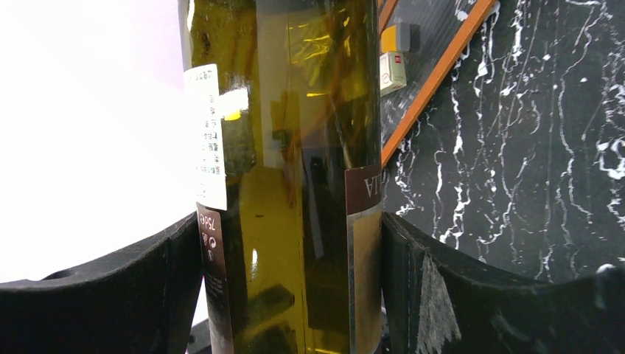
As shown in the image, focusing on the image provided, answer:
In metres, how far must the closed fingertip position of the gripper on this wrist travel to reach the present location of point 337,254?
0.05

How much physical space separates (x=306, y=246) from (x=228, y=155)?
3.7 cm

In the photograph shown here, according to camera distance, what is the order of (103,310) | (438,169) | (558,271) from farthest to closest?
(438,169)
(558,271)
(103,310)

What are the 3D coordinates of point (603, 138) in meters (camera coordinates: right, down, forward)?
(0.305, -0.044, 0.331)

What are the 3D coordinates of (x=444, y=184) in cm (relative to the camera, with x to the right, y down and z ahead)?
(21.2, 0.6, 51.7)

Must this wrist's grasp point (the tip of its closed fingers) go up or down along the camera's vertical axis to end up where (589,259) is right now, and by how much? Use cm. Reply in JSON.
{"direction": "down", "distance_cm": 7.1}

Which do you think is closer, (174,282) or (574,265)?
(174,282)

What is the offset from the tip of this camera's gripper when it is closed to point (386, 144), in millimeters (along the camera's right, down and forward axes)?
(144, -85, 445)

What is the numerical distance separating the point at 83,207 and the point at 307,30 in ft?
2.26

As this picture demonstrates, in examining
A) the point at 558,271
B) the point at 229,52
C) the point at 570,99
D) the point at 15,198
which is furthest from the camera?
the point at 15,198

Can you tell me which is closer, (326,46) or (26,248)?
(326,46)

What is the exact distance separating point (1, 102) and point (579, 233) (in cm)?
87.9

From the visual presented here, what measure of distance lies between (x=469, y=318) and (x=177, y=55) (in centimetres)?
73.9

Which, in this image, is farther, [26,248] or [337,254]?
[26,248]

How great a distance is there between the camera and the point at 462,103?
471 mm

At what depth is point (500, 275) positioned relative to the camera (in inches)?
2.99

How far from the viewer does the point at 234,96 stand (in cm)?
9.5

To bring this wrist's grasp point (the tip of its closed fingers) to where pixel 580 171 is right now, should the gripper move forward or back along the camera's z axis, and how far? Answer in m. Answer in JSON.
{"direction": "forward", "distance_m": 0.203}

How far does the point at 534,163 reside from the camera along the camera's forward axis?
392mm

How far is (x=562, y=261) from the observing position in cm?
37.7

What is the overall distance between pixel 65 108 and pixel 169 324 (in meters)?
0.66

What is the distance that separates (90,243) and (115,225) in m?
0.06

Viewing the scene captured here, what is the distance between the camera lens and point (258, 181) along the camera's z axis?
0.322 ft

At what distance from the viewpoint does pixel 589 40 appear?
1.092 ft

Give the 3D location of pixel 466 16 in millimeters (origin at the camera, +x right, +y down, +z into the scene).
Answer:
(218, -231, 448)

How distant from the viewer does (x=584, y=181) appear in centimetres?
35.0

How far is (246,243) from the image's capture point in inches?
4.00
